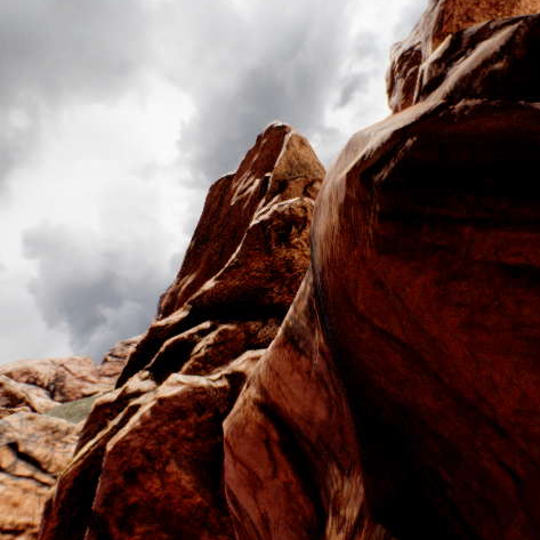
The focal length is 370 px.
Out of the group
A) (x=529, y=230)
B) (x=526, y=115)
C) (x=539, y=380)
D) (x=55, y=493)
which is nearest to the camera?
(x=539, y=380)

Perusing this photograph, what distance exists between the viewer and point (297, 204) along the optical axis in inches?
630

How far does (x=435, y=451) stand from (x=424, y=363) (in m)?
0.75

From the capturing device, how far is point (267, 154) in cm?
2216

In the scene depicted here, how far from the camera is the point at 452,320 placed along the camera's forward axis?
8.22 ft

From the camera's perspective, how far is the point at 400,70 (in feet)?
99.9

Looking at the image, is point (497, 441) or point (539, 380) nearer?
point (539, 380)

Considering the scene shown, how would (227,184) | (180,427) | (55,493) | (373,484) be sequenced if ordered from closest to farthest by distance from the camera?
(373,484) → (180,427) → (55,493) → (227,184)

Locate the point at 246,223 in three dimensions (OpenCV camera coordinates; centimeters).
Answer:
(-130, -272, 2081)

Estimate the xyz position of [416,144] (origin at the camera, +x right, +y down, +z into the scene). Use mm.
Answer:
(1273, -1094, 3038)

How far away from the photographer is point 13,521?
80.7ft

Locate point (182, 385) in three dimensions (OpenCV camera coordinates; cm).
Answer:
(-259, 342, 1134)

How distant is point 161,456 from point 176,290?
14.5 m

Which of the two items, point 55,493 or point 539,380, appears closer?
point 539,380

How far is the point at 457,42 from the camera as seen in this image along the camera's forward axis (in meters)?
7.41

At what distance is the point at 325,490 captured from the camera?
17.4ft

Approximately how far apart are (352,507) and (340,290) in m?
2.59

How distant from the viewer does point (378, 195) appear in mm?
3153

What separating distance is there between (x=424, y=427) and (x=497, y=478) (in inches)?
26.6

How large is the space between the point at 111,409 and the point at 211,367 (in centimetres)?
374

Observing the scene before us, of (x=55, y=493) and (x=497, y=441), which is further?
(x=55, y=493)

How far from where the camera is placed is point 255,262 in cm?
1606

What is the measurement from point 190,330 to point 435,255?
43.7 feet
